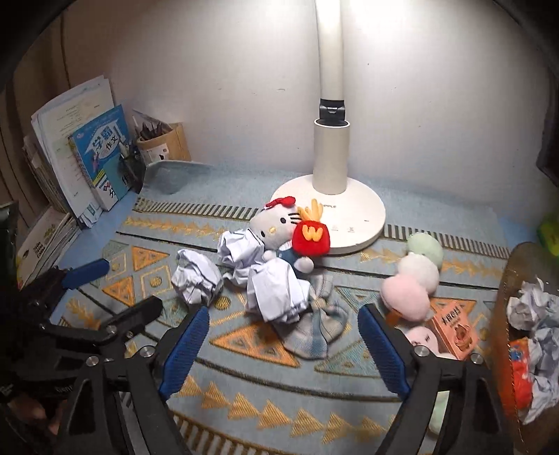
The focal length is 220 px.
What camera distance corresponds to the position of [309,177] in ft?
1.040

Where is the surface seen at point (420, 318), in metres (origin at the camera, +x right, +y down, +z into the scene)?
(0.124, 0.063, 0.157)

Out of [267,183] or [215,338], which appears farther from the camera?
[267,183]

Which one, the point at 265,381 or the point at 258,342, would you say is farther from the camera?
the point at 258,342

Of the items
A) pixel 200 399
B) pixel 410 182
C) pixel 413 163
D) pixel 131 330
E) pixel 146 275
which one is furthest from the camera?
pixel 410 182

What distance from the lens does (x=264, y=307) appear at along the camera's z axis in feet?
0.490

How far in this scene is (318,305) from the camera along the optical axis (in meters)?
0.180

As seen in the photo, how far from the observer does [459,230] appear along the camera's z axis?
243 mm

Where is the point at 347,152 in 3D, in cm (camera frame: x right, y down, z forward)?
(8.4, -12.2, 24.6)

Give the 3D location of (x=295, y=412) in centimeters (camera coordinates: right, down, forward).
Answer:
(1.0, 13.0, 13.5)

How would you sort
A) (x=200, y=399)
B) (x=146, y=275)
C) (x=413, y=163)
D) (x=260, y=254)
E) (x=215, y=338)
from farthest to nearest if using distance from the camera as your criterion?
(x=413, y=163), (x=146, y=275), (x=260, y=254), (x=215, y=338), (x=200, y=399)

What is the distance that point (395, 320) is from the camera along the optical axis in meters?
0.166

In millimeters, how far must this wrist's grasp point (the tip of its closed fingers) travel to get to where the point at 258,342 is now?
72

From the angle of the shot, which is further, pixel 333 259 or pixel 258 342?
pixel 333 259

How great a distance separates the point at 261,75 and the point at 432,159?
0.291 m

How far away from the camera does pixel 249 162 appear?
1.187 feet

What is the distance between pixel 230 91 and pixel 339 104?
18.4 centimetres

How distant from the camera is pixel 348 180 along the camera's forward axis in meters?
0.306

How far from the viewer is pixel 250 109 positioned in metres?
0.290

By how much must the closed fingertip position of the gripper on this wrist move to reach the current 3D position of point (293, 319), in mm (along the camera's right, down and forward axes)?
(8, 21, 38)

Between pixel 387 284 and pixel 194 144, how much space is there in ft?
1.288

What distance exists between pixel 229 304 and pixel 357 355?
13.2 cm

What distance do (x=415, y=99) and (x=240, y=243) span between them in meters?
0.302

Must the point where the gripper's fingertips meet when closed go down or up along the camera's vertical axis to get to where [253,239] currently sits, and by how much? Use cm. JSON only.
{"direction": "up", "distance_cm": 4.5}

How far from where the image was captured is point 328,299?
20.2 centimetres

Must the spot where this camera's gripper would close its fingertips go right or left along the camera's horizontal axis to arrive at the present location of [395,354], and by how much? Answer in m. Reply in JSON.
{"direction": "right", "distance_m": 0.042}

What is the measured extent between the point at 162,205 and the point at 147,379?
13.98 inches
